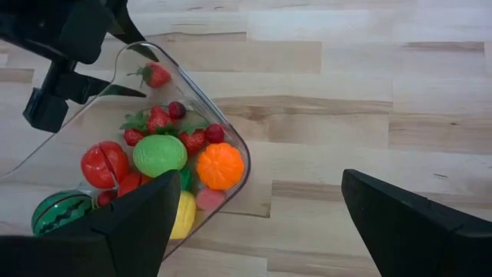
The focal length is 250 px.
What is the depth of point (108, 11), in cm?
19.5
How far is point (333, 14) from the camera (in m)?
0.32
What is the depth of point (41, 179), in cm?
33.9
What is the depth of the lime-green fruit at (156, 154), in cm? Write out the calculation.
Real size ≈ 5.6 cm
Opposite edges: (133, 162), (183, 146)
Size in the image = √((183 - 133)² + (162 - 146)²) = 52 px
Depth = focal length × real size / size in the image = 250 × 5.6 / 52 = 26.9 cm
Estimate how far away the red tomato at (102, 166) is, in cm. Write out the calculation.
Real size ≈ 4.9 cm
Opposite edges: (87, 178), (123, 151)
Size in the image = √((123 - 87)² + (178 - 151)²) = 45 px
Depth = focal length × real size / size in the image = 250 × 4.9 / 45 = 27.2 cm
